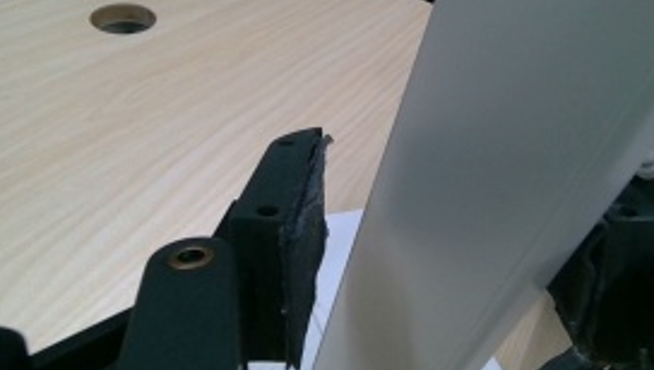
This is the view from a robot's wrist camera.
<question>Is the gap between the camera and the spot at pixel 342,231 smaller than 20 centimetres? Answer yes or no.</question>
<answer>no</answer>
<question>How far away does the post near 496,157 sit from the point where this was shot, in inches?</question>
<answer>~3.1 inches</answer>
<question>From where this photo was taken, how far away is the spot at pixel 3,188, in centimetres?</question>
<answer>~29.8 centimetres</answer>
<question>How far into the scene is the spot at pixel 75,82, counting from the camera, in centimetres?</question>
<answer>~36.7 centimetres</answer>
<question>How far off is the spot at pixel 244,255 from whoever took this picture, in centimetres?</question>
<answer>~7.8 centimetres</answer>
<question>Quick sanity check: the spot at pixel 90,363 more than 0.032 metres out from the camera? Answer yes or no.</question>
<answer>yes</answer>
